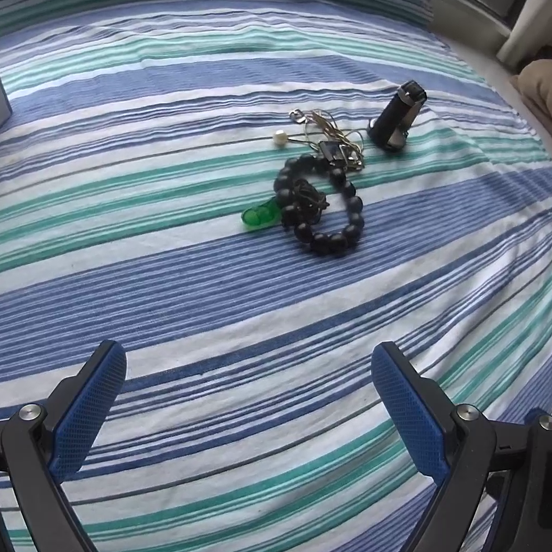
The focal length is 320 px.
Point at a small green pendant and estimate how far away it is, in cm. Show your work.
Position in the image: (258, 216)
Opposite edges: (243, 224), (279, 208)
Size in pixels = sqrt((279 - 243)**2 + (224 - 208)**2) = 39 px
Real size ~ 2.6 cm
Distance from the camera = focal length * real size / size in pixels = 320 * 2.6 / 39 = 21.3 cm
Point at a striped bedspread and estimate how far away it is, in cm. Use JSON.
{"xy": [145, 285], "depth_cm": 17.6}
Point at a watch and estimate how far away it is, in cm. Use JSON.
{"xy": [396, 123], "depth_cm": 23.3}
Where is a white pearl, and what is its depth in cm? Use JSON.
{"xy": [280, 138], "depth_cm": 23.8}
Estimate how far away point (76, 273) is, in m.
0.171
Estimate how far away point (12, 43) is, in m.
0.276
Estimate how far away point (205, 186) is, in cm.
21.3
